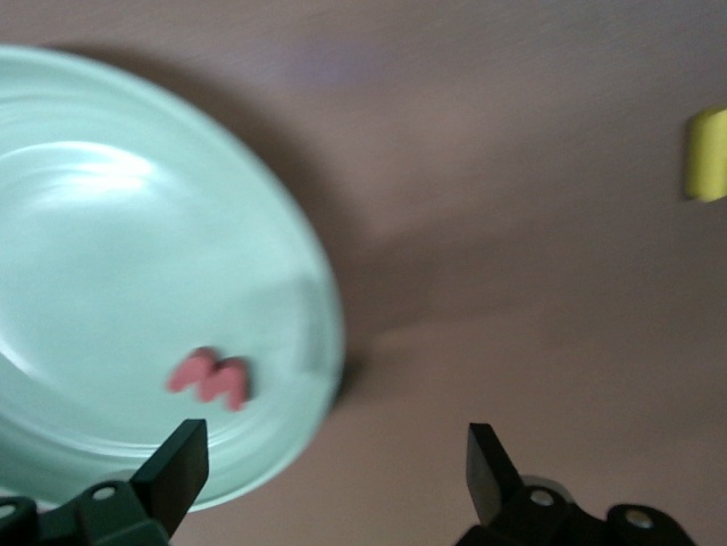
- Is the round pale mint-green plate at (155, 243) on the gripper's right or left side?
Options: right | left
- left
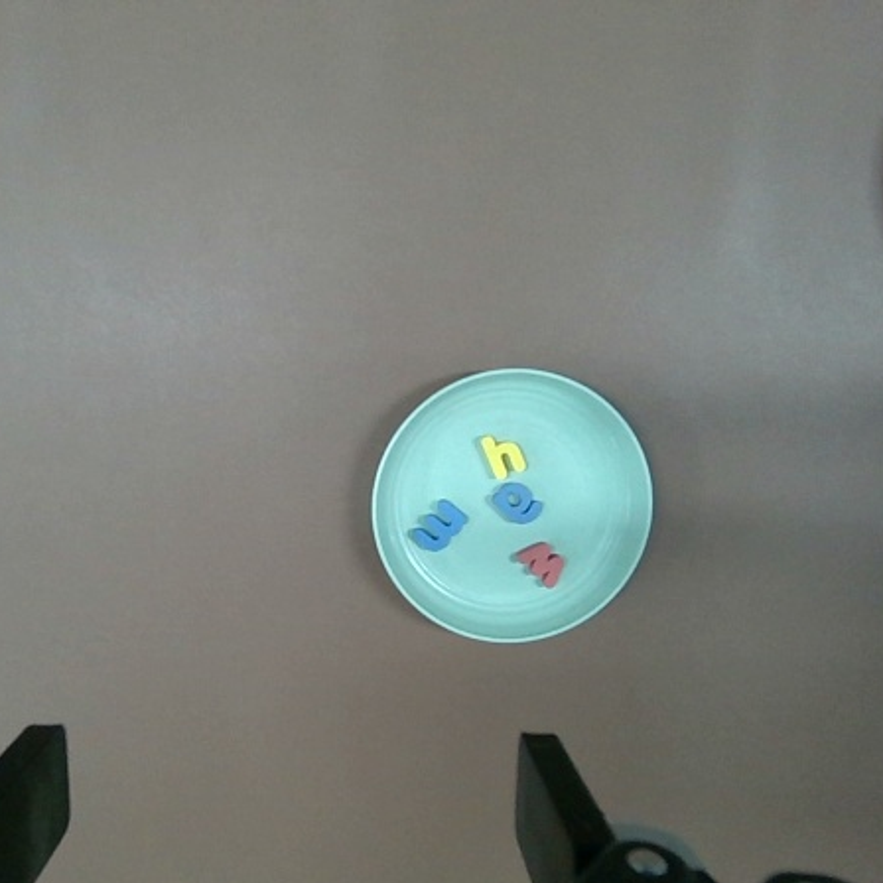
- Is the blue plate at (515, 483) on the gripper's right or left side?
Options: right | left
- right
